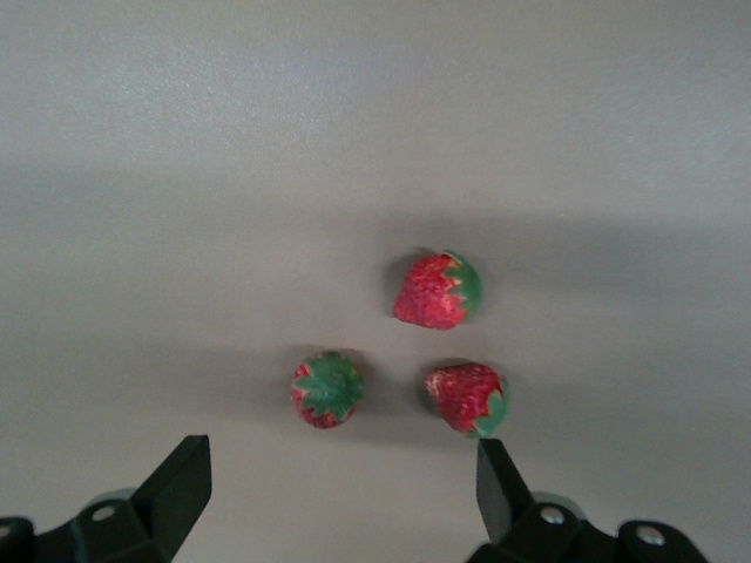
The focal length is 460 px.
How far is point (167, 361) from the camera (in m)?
0.218
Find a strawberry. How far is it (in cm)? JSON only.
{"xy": [441, 290], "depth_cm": 17.6}
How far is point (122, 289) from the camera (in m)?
0.210
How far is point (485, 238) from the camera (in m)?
0.197
